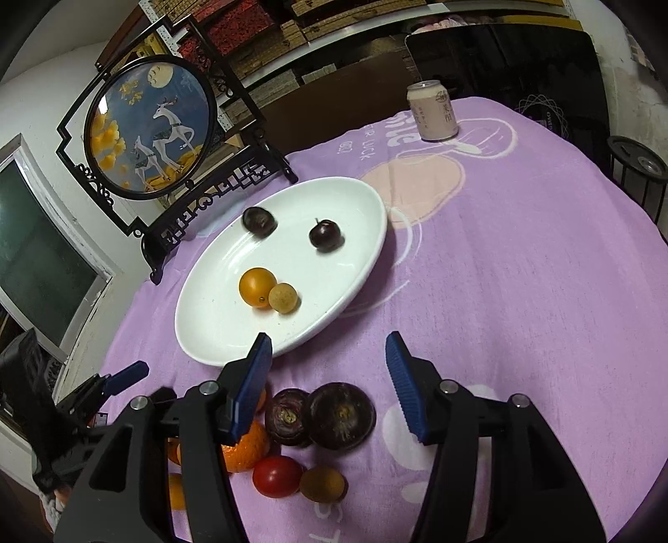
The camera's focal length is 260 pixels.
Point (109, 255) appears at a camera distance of 100 cm.
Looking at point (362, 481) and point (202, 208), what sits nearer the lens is point (362, 481).
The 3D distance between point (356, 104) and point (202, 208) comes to 80 cm.
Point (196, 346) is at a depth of 21 cm.
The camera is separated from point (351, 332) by 19 cm.
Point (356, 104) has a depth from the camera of 91 cm.
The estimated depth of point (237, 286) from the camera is 29 cm.
